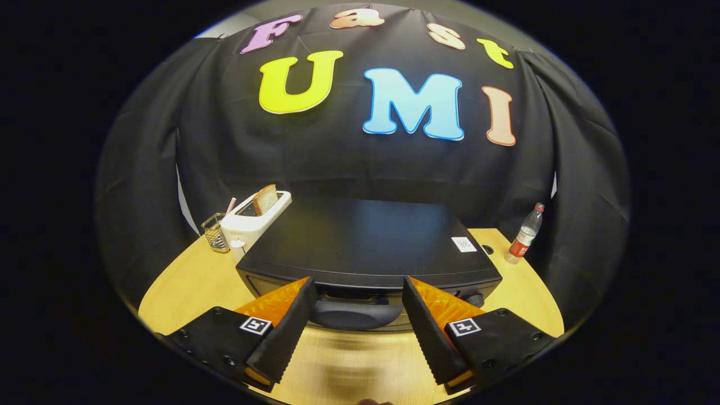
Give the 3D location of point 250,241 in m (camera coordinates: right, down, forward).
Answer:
(-0.220, 0.079, 0.289)

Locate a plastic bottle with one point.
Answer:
[525,235]

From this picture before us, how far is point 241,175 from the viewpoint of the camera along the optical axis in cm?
56.5

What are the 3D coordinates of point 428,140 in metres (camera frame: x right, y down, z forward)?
(0.211, -0.248, 0.544)

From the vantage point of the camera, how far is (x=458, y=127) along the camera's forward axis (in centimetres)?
51.8

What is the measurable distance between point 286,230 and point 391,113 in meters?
0.501

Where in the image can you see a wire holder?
[215, 232]

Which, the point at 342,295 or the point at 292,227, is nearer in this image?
the point at 342,295

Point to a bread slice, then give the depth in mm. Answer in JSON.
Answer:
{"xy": [265, 198], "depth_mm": 369}

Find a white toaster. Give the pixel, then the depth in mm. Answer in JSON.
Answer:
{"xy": [253, 222], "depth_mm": 298}

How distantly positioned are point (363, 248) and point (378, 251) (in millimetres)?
20

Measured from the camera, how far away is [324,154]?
1.834 feet

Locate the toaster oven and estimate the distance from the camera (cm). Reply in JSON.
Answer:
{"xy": [365, 242], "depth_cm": 23.1}

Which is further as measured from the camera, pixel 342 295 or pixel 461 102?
pixel 461 102

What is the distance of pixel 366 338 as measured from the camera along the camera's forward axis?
0.230 m

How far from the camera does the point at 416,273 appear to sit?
0.176m

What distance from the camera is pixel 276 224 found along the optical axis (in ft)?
0.841

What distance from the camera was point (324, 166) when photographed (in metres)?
0.576

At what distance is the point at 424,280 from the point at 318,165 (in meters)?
0.521

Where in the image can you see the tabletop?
(185, 281)

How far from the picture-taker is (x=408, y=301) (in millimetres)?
118

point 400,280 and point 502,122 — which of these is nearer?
point 400,280

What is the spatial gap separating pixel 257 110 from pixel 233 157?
0.740 feet
